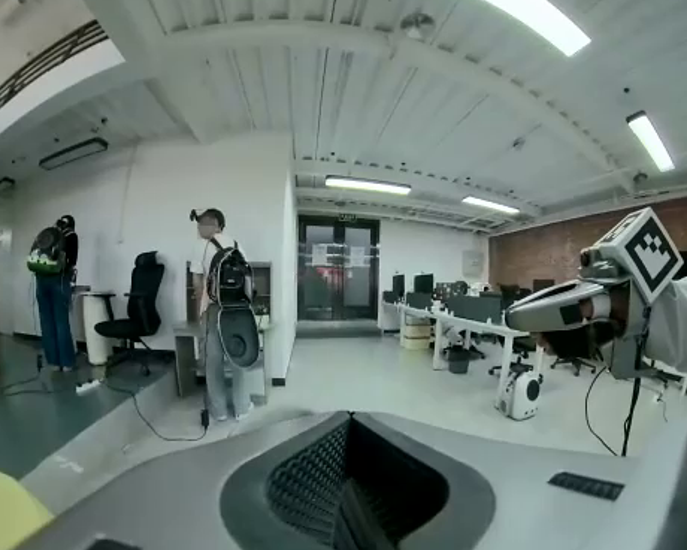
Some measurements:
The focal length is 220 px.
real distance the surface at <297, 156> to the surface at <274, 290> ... 200 cm
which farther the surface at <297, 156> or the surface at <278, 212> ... The surface at <297, 156>
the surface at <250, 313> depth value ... 164 cm
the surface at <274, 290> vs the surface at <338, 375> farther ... The surface at <338, 375>
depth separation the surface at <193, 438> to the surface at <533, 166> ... 132 cm
